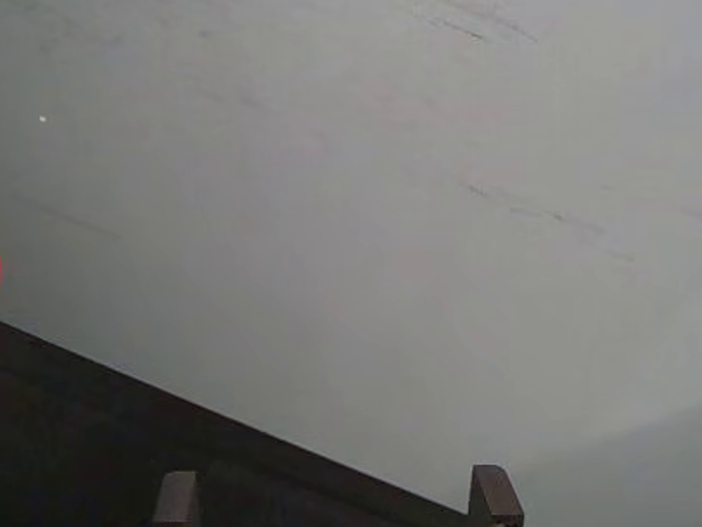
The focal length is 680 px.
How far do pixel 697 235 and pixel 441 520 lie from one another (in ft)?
1.310

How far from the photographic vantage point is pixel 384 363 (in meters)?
0.708

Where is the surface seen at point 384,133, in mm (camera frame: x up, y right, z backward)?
(121, 30, -633)

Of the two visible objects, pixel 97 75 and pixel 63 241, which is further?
pixel 63 241

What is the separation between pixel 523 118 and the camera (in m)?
0.623

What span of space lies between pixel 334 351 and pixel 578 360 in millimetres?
240

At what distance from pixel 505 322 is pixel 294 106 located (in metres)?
0.294

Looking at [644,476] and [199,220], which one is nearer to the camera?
[199,220]

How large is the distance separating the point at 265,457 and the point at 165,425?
0.193 ft

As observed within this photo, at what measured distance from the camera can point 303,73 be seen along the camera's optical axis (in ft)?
2.029

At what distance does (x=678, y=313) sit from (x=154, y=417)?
20.28 inches

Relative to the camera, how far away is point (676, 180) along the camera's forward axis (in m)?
0.633

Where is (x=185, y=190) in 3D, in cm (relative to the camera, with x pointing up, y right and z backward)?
(7.2, -16.3, -65.9)

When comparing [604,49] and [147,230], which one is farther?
[147,230]

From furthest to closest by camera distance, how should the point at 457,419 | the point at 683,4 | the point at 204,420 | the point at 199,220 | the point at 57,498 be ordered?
the point at 457,419, the point at 199,220, the point at 683,4, the point at 204,420, the point at 57,498

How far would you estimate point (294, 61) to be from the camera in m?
0.616

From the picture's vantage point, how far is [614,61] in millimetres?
602

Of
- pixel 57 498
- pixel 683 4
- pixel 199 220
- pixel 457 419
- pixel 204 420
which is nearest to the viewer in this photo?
pixel 57 498

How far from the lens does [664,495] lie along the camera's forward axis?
2.421 feet

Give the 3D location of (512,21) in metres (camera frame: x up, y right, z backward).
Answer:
(0.210, 0.139, -0.596)

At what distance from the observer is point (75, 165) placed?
2.149 feet

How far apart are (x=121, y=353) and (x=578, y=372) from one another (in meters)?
0.471

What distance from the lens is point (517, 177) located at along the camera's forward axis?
0.640m
